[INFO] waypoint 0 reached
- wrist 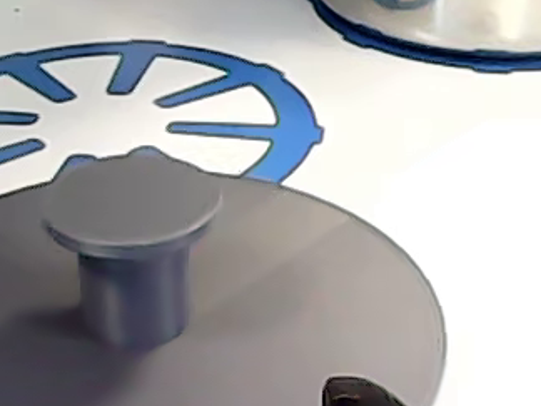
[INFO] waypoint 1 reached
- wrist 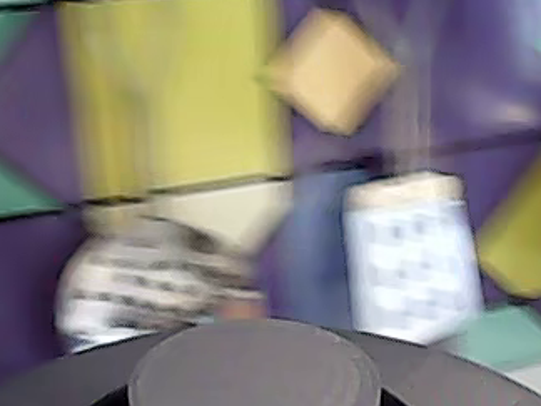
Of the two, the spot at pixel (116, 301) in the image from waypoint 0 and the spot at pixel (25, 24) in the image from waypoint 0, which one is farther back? spot at pixel (25, 24) in the image from waypoint 0
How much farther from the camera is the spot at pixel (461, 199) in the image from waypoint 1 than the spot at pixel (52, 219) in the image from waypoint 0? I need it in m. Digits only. 0.197
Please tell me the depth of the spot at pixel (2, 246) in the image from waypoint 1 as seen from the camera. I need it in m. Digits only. 0.322
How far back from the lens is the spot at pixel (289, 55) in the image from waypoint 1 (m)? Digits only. 0.329
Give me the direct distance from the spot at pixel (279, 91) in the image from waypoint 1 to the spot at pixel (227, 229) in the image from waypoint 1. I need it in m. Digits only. 0.046
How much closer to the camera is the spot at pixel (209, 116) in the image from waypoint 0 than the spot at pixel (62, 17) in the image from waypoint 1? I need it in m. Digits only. 0.040
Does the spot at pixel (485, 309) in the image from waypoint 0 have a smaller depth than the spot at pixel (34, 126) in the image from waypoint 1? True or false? True
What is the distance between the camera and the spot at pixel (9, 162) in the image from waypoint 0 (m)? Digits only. 0.243
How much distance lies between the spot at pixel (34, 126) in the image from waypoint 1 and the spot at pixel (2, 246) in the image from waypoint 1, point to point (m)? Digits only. 0.038
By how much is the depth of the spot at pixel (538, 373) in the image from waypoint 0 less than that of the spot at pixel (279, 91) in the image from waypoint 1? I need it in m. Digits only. 0.154
